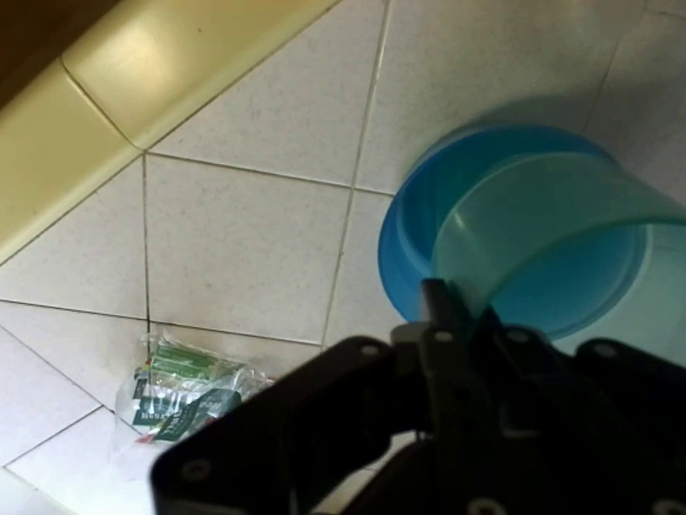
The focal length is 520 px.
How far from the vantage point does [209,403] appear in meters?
0.331

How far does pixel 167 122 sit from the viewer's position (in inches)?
10.26

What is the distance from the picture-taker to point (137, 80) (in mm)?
250

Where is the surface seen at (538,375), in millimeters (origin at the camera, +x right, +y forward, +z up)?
(39, 105, -24)

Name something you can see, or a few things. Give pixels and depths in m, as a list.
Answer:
- blue cup (534, 208): 0.154 m

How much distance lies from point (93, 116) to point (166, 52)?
5.0 centimetres

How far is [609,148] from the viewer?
0.877 ft

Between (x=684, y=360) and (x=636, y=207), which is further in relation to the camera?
(x=684, y=360)

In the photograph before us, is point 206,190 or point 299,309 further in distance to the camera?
point 299,309

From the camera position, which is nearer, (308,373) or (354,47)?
(308,373)

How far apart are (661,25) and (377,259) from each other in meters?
0.176

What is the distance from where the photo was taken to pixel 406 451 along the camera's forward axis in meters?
0.093

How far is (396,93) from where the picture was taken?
0.836ft

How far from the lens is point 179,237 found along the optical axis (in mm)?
295

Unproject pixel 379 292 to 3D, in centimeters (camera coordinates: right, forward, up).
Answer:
(2.2, 31.2, -2.1)

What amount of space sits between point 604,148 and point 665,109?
0.107ft

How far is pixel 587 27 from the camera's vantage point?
9.40 inches

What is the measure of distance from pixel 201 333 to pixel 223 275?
0.047 m
